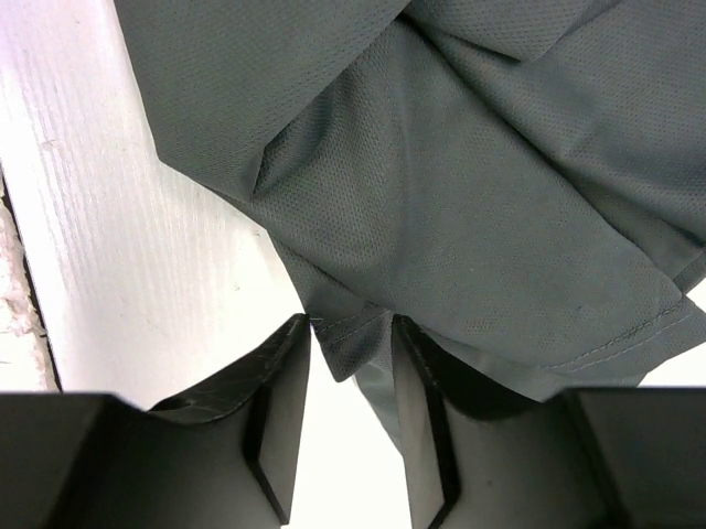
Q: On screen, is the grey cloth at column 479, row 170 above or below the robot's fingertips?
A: above
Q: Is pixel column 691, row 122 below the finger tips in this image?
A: no
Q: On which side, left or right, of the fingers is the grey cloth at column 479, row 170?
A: right
